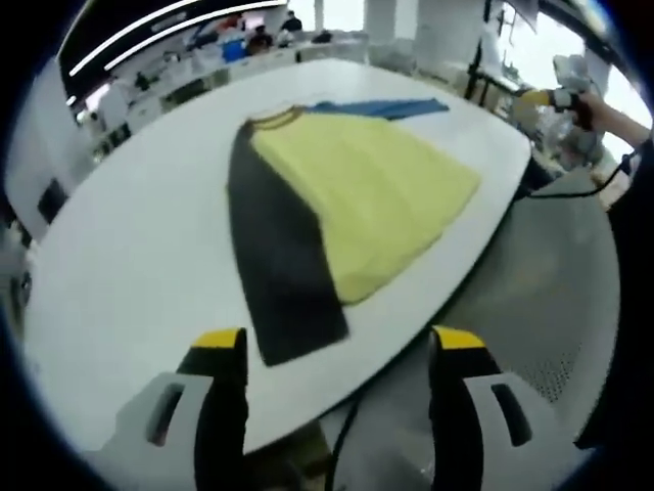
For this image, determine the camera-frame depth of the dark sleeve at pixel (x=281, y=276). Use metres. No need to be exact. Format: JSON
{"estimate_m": 0.22}
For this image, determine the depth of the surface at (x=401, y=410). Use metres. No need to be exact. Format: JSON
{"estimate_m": 0.14}
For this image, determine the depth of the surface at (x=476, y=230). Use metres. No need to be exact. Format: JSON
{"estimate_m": 0.25}
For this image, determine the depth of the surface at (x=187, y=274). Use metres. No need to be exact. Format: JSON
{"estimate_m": 0.22}
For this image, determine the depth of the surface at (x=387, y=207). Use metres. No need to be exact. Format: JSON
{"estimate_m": 0.27}
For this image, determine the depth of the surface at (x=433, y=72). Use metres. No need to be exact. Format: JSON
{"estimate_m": 3.53}
